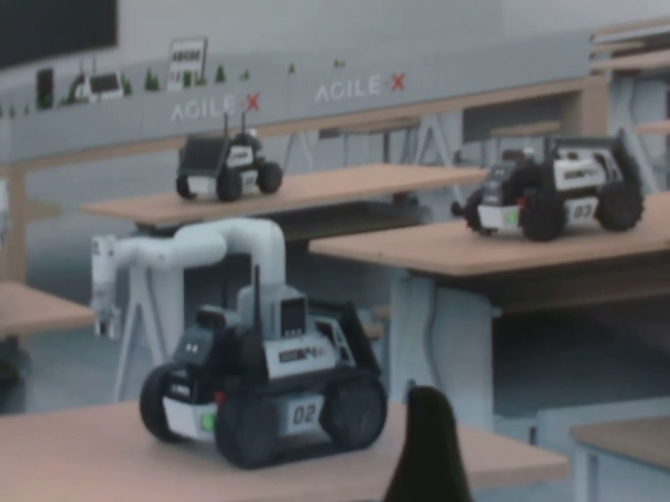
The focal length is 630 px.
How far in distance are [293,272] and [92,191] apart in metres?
0.064

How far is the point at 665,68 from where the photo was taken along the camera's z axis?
0.133m

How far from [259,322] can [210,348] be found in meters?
0.016

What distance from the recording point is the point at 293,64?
15.9 centimetres

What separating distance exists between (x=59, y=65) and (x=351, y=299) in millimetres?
109

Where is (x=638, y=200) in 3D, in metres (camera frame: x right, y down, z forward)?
(0.064, -0.013, 0.133)

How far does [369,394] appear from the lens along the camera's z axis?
151 mm

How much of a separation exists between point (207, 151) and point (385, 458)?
8.9 cm

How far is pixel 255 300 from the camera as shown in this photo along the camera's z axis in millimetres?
158

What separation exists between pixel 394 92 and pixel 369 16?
0.066 feet

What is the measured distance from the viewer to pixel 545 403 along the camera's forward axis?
0.453 feet

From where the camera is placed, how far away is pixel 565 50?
0.139 meters

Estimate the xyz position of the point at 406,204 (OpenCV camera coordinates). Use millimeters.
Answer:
(17, -14, 149)

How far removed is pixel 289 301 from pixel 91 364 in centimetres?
6.1

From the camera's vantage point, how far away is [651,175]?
5.24 inches

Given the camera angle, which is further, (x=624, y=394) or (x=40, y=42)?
(x=40, y=42)

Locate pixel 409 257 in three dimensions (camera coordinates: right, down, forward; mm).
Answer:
(17, -2, 143)

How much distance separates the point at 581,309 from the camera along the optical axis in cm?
13.6

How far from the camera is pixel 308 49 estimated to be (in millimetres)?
158
